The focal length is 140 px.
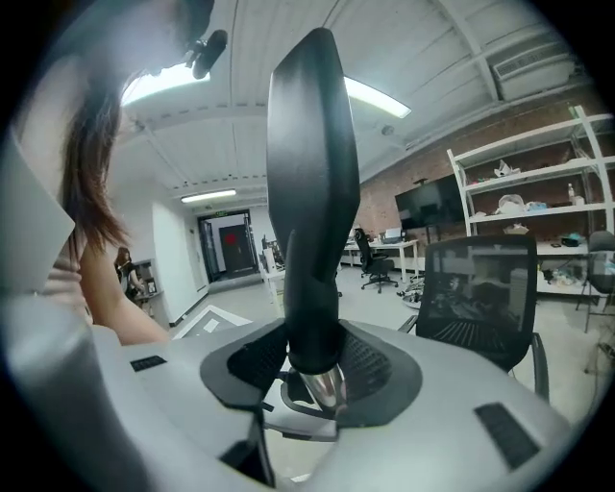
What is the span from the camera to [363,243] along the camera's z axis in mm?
2782

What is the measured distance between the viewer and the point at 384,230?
3.61m

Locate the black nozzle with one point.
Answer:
(308, 173)

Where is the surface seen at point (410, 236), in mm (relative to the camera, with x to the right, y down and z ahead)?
(2231, -267, 2913)

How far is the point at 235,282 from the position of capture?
4.64 metres

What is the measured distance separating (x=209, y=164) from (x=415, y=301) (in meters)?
4.28

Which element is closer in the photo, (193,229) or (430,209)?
(430,209)

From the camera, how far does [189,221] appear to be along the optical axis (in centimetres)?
369.4

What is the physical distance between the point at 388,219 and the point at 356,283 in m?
1.84

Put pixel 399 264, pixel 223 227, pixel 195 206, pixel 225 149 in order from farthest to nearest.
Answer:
pixel 223 227 > pixel 195 206 > pixel 399 264 > pixel 225 149

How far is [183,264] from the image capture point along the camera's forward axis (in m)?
2.89

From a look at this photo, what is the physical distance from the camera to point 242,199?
4.47 meters

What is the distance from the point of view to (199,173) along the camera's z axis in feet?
8.19

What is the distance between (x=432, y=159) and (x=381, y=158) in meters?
1.32

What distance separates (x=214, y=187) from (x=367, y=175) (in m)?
4.09

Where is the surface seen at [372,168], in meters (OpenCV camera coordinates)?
(1.648, -2.185, 3.509)

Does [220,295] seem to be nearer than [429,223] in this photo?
No

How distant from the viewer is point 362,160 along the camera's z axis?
11.217 feet
